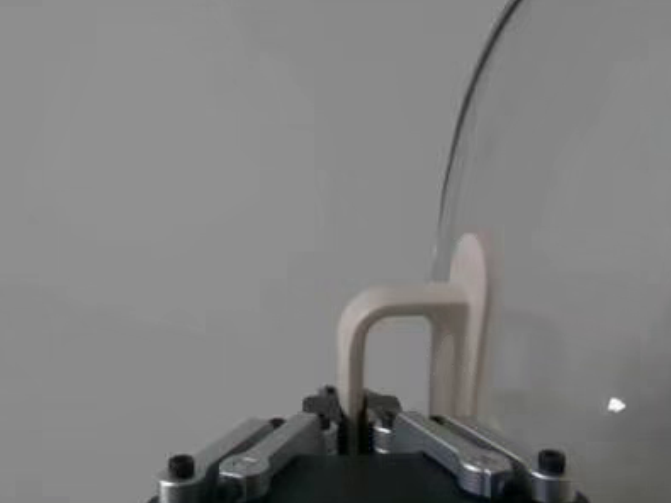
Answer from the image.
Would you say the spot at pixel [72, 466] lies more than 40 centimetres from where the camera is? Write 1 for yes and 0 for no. 1
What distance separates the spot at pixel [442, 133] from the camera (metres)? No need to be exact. roughly 0.58 metres
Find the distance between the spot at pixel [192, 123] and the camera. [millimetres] roughly 602 millimetres
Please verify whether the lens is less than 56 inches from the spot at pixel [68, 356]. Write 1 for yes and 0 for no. 1
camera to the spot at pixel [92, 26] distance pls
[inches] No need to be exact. roughly 23 inches
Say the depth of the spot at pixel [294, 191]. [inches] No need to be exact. roughly 24 inches
